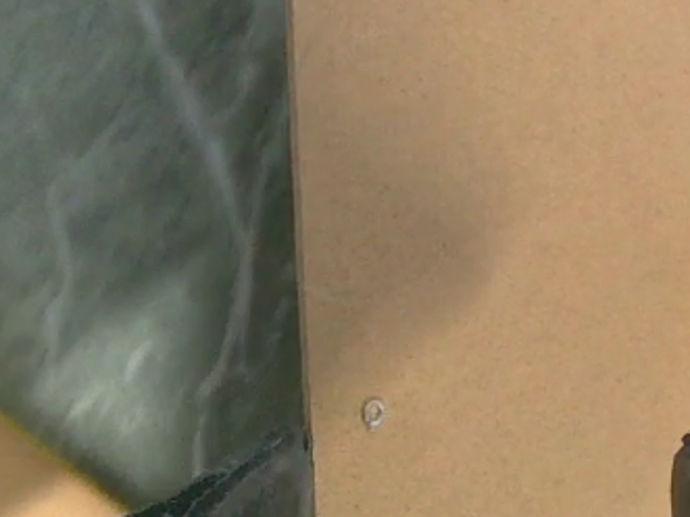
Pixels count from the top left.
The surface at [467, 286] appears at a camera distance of 18.2 centimeters.
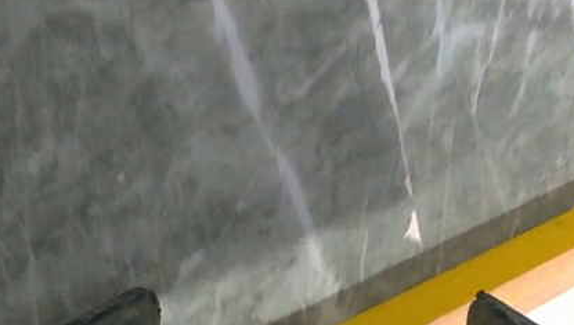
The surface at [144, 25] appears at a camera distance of 14.2 centimeters.
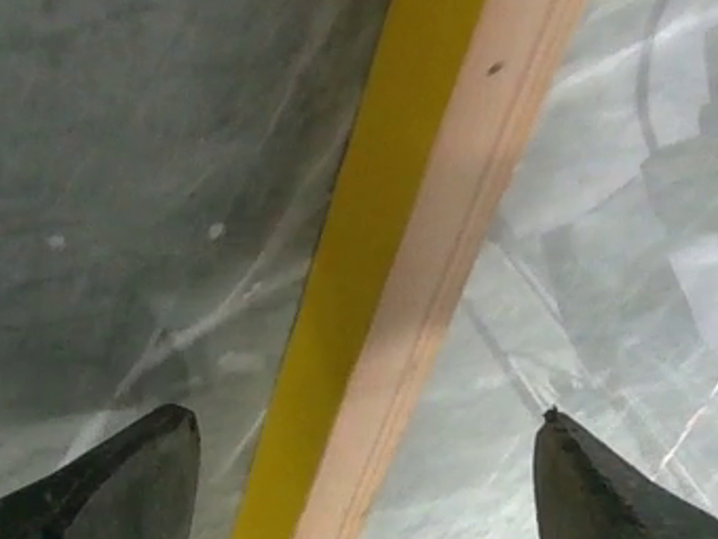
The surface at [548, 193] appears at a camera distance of 16.5 centimeters.
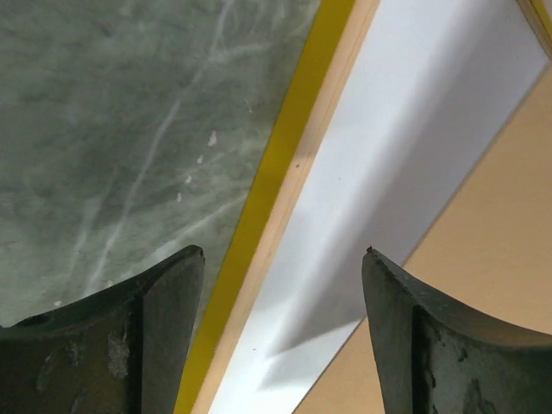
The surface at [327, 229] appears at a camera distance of 26.0 centimeters.
